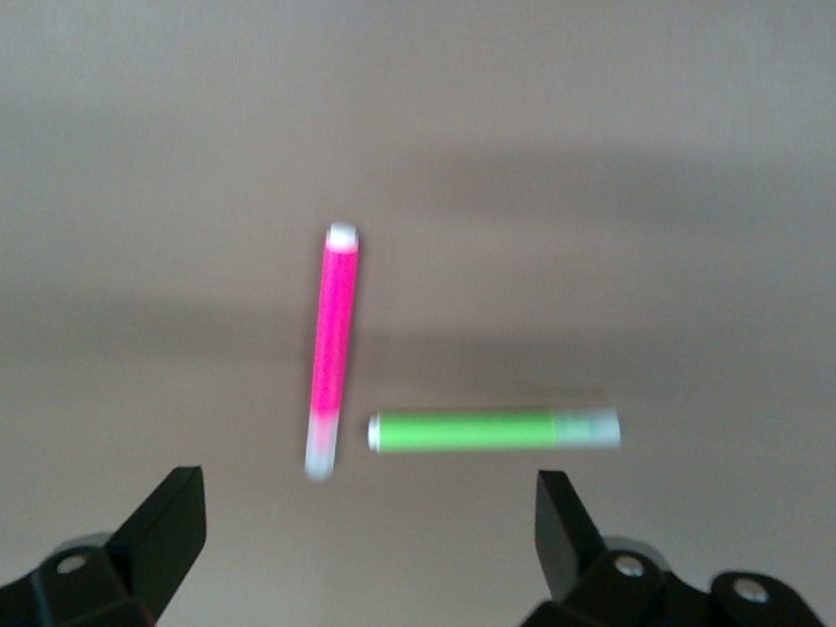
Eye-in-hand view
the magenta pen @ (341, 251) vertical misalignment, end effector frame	6 cm up
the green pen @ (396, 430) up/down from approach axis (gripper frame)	4 cm down
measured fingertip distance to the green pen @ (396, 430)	14 cm
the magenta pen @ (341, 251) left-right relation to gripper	left
